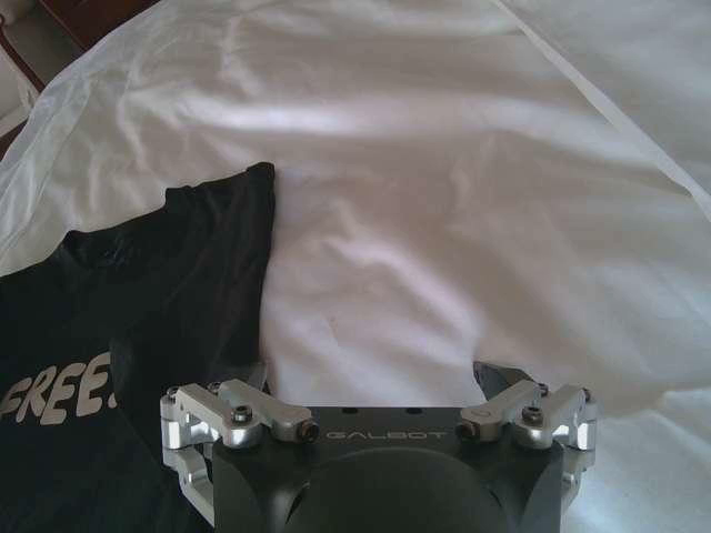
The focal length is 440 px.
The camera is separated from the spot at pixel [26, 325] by 47.5 cm.
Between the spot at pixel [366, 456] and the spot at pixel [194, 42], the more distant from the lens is the spot at pixel [194, 42].
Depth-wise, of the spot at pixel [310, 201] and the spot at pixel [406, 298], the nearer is the spot at pixel [406, 298].
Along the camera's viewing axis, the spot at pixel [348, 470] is 9.9 cm out.
